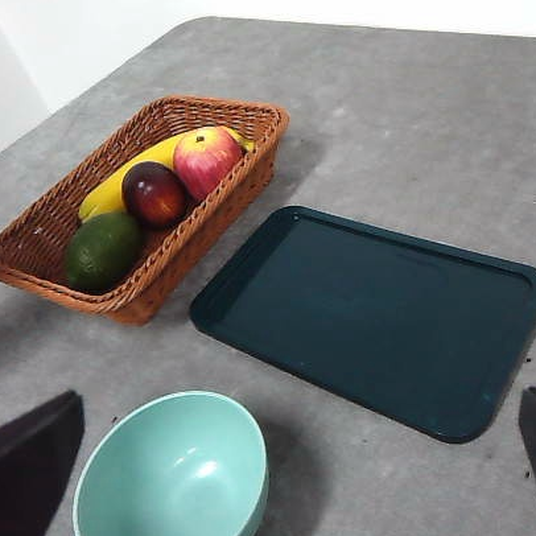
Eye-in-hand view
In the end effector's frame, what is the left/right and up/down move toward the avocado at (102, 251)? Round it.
0.18 m to the left, then 0.11 m down.
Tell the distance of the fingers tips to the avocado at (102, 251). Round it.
About 0.45 m.
